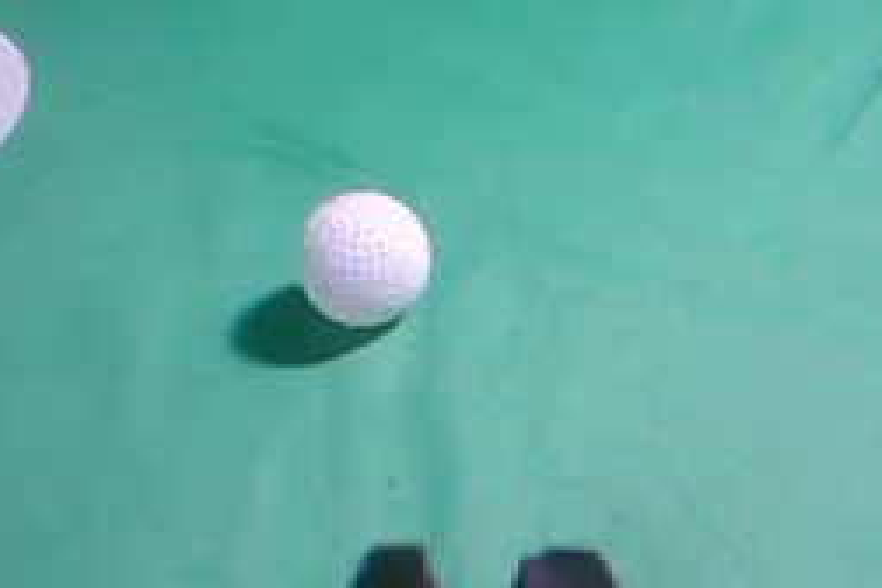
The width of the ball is 0.037 metres.
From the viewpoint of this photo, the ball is 0.500 metres away.
